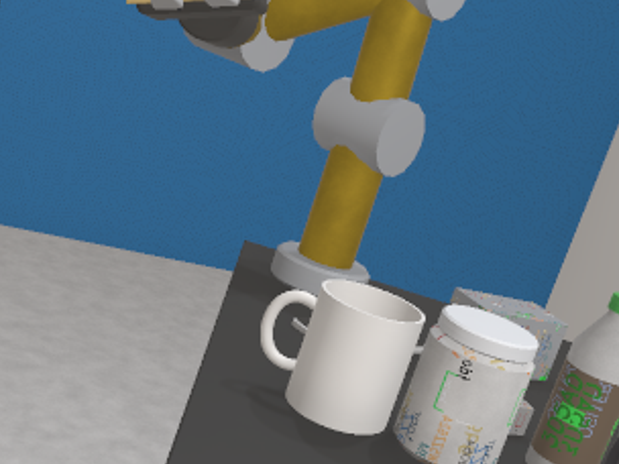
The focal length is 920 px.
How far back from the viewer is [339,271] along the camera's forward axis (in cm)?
105.3

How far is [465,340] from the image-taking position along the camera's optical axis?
675 millimetres

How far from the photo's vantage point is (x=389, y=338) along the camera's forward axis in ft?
2.282

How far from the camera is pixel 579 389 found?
28.51 inches

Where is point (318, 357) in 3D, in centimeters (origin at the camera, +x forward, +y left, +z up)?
(71.0, -0.7, -9.7)

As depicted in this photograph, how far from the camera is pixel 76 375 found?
2.527 meters

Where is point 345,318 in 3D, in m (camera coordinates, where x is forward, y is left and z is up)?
(0.696, -0.027, -0.066)

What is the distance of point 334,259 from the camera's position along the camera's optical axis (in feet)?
3.480

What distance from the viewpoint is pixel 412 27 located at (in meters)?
1.001

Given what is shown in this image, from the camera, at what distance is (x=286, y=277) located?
1.056m

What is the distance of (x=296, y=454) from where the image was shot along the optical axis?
2.124 feet

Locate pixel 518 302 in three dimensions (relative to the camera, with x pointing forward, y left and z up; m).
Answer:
(1.027, -0.239, -0.080)

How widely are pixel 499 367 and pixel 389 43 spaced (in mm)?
456
